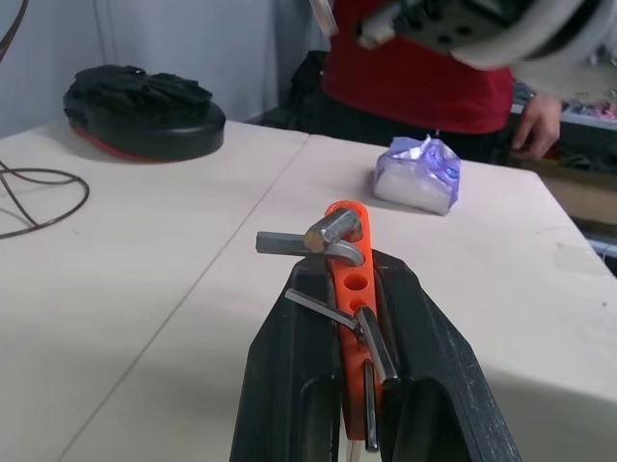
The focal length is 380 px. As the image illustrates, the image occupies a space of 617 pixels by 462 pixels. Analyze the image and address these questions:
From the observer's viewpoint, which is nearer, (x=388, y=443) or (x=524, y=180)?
(x=388, y=443)

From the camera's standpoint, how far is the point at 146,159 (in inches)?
19.59

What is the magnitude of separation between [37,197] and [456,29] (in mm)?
421

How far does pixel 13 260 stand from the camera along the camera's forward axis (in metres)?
0.307

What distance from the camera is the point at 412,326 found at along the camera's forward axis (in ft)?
0.215

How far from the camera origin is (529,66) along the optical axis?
0.164 m

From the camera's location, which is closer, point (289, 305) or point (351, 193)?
point (289, 305)

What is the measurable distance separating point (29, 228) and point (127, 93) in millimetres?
231

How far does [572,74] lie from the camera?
0.162m

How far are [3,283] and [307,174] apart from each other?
1.146 feet

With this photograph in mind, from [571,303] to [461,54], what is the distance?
0.292 meters

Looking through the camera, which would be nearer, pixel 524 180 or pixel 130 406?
pixel 130 406

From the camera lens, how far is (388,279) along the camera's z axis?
0.077m

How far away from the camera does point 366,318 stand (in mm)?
67

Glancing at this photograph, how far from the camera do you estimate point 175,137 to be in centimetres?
49.1

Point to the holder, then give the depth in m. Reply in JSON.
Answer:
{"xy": [353, 274], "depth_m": 0.075}

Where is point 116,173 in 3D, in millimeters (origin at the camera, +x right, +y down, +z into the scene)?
(-233, -73, 459)

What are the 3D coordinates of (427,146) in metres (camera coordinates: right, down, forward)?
(0.158, -0.115, 0.500)
